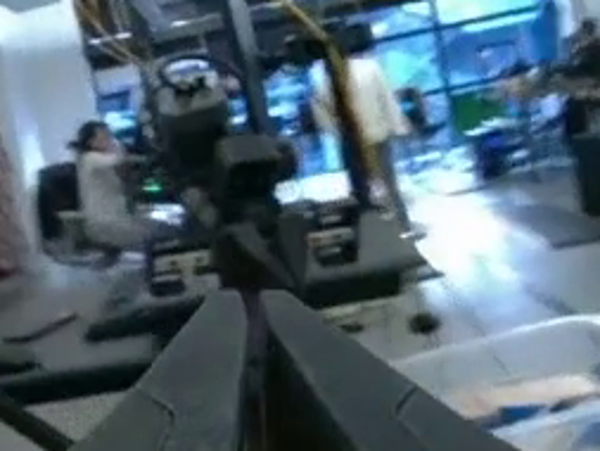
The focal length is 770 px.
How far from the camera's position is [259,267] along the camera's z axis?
590mm

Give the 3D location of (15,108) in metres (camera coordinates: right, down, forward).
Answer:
(-2.025, -0.836, 5.232)

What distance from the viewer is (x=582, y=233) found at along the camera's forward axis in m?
5.06

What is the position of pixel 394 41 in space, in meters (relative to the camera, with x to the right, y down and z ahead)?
(0.710, -1.431, 6.093)

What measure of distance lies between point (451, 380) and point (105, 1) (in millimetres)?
5353

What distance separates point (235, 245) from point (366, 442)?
535mm

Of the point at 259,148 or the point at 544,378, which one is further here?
the point at 544,378

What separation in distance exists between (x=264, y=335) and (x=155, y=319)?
3.887ft

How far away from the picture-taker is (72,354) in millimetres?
1235

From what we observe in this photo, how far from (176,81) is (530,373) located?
0.48 m

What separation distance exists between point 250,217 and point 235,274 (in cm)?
4.8

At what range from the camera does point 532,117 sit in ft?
20.08

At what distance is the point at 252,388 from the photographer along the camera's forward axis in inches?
3.39

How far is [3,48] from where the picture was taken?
5208 millimetres

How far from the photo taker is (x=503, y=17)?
6.07 metres

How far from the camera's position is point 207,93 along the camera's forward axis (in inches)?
25.52

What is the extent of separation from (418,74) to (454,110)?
0.39 m

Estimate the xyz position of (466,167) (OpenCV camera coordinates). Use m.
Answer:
(1.256, -0.463, 6.246)

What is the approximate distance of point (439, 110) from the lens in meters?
6.18
